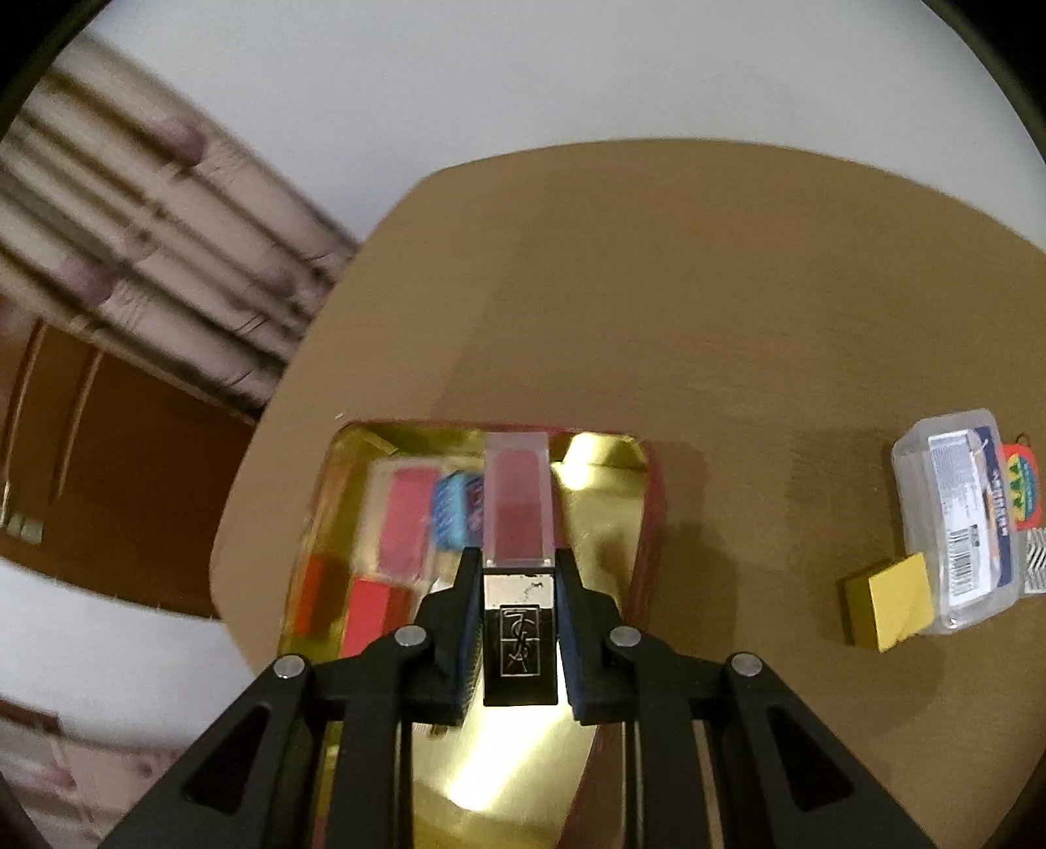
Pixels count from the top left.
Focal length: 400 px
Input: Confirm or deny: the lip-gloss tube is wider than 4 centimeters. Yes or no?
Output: No.
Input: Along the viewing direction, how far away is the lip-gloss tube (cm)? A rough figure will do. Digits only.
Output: 11
